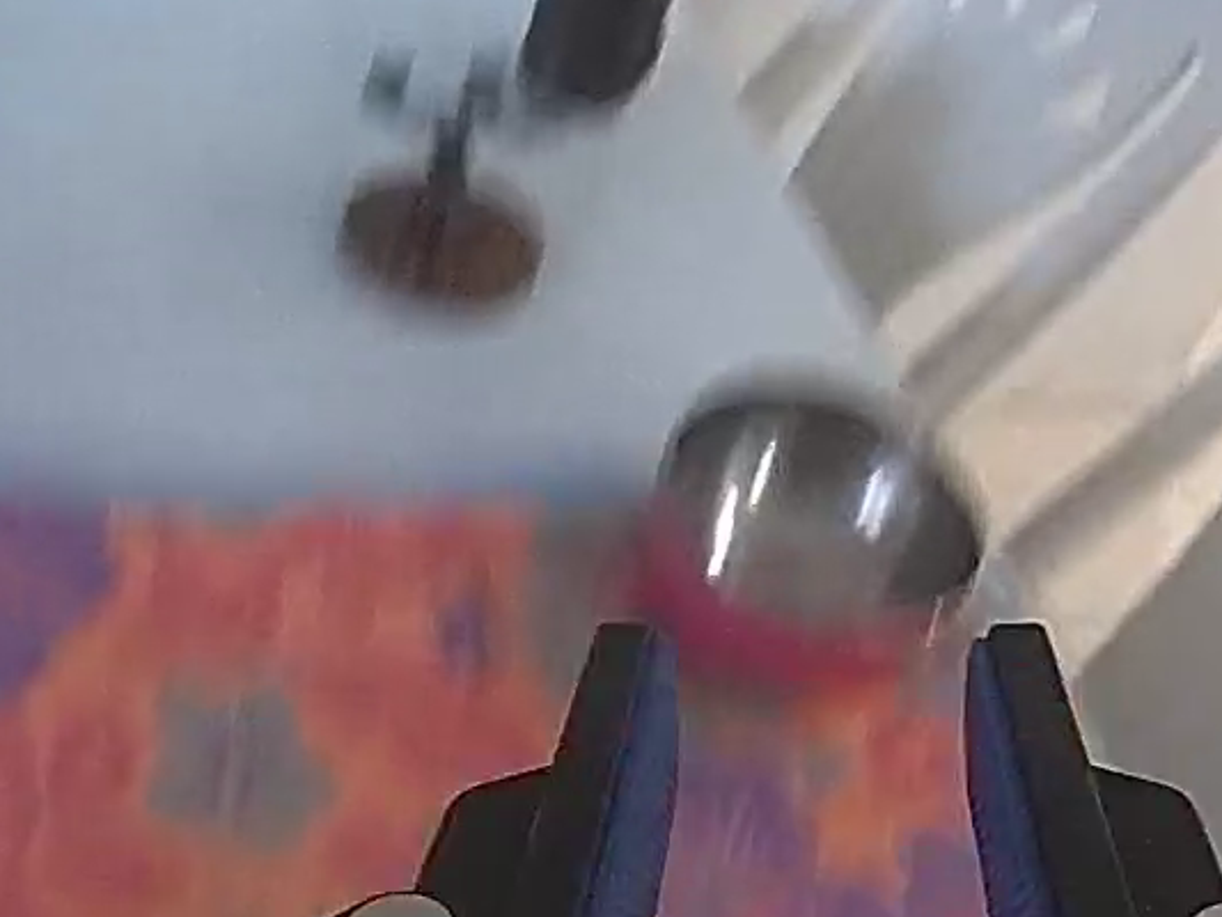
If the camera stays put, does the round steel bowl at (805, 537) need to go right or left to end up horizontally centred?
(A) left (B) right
(A) left
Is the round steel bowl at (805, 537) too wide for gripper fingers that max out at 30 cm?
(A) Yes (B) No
(B) No
